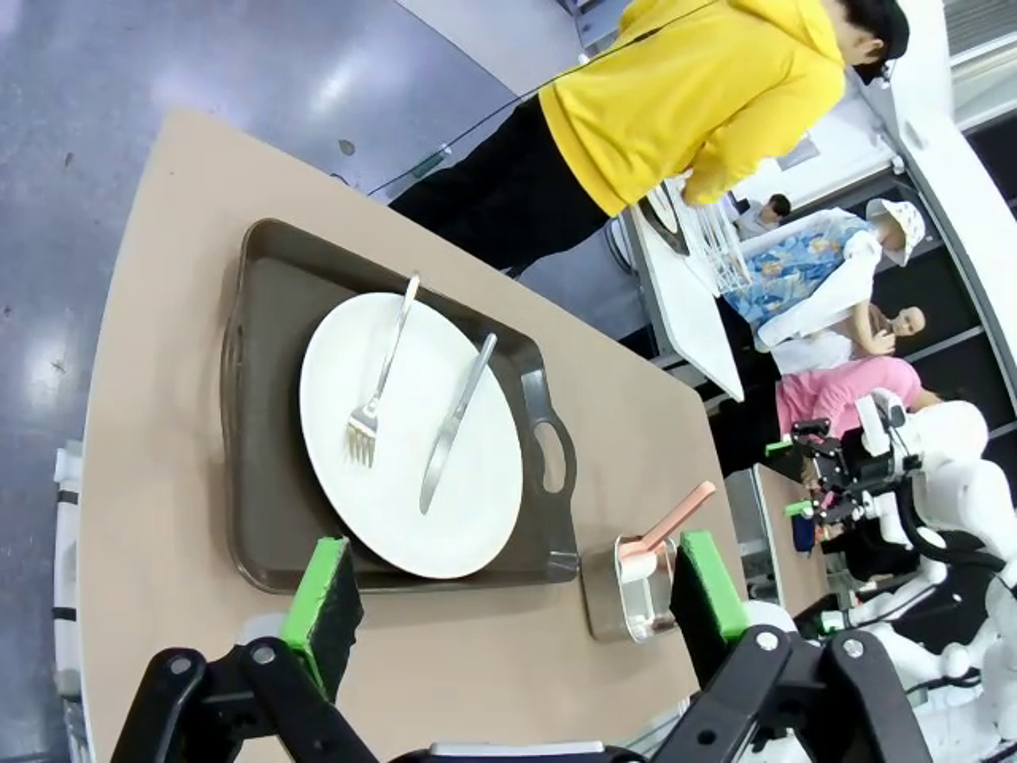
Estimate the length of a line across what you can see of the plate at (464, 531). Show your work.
Real size ~ 25.3 cm
Edges: (348, 300), (473, 571)
Size in the image = sqrt((473 - 348)**2 + (571 - 300)**2) = 298 px
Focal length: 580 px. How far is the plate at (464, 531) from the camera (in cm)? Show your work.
Depth = focal length * real size / size in the image = 580 * 25.3 / 298 = 49.2 cm
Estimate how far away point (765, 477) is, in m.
2.087
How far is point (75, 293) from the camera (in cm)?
99.0
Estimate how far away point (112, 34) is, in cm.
117.4
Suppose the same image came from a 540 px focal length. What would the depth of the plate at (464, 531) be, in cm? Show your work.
Depth = focal length * real size / size in the image = 540 * 25.3 / 298 = 45.8 cm
